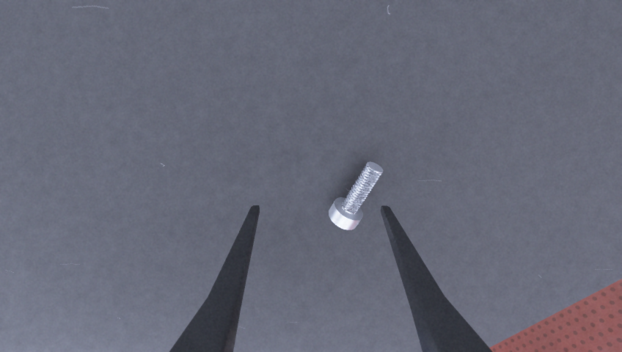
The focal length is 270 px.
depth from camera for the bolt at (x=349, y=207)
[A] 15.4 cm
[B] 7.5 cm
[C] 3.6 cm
[A] 15.4 cm
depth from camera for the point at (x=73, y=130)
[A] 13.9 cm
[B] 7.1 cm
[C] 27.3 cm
[A] 13.9 cm
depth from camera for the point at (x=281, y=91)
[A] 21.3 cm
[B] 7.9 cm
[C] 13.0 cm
[C] 13.0 cm
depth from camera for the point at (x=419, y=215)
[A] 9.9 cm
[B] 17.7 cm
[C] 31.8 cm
[B] 17.7 cm
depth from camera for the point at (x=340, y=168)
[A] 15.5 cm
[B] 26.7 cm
[A] 15.5 cm
